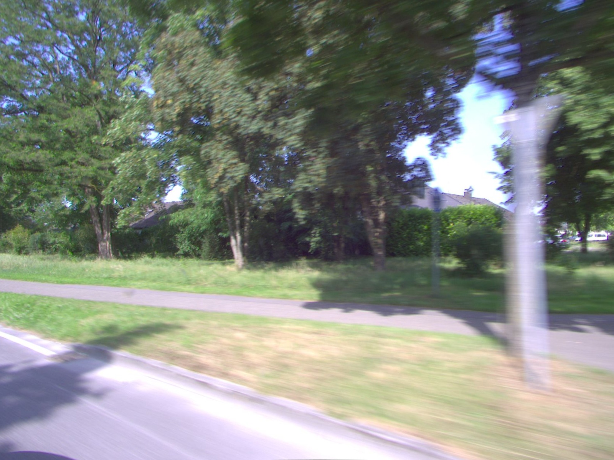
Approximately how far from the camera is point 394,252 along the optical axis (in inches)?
951

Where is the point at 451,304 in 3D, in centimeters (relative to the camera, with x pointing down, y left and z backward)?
(159, -319, -820)

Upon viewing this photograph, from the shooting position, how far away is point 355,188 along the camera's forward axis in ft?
28.5

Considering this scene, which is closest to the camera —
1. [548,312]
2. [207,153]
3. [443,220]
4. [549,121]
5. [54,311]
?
[549,121]

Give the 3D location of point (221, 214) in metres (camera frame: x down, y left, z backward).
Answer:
(-0.98, 5.47, -24.50)

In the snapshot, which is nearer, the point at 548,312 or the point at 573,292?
the point at 548,312

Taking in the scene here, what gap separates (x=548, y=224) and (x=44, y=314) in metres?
15.9

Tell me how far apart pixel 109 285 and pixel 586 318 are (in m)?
13.6

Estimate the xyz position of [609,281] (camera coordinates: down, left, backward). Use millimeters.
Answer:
(1230, -7457, -9053)

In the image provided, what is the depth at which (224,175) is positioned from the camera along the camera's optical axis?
37.5 feet

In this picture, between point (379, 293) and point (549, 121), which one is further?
point (379, 293)

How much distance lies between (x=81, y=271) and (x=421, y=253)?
62.3 feet

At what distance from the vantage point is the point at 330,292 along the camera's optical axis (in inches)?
403

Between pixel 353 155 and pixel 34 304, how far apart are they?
812 cm

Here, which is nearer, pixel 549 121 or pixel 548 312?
pixel 549 121

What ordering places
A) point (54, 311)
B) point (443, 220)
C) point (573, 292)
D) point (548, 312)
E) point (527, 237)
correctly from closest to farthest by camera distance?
point (527, 237) → point (548, 312) → point (54, 311) → point (573, 292) → point (443, 220)

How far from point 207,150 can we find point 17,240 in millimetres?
33586

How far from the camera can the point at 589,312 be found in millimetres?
7248

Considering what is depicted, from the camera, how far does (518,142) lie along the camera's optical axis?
3.48 m

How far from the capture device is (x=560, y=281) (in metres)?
9.83

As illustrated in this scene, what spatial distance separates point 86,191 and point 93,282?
1385cm

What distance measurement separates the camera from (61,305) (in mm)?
8484

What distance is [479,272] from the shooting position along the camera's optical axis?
1199cm
